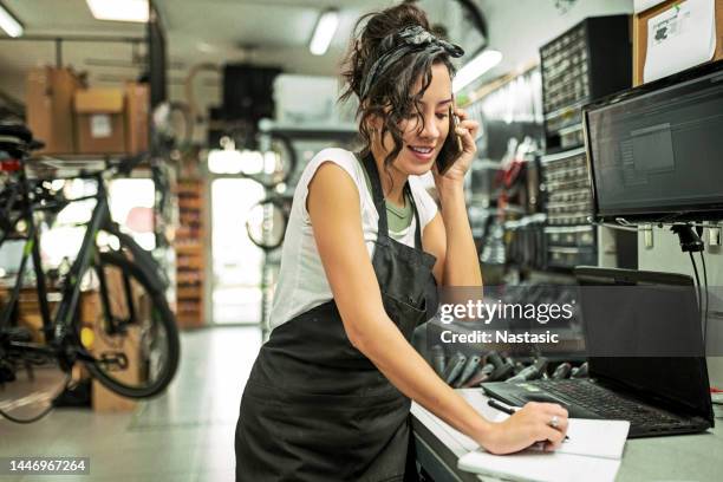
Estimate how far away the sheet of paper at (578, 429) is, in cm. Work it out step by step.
Endpoints: (411, 409), (626, 440)
Actual size ≈ 34.0 cm
Size in pixels = √((626 - 411)² + (440 - 409)²) = 217 px
Focal length ≈ 650 px
Depth = focal length × actual size / size in pixels = 650 × 34.0 / 217 = 101.8 cm
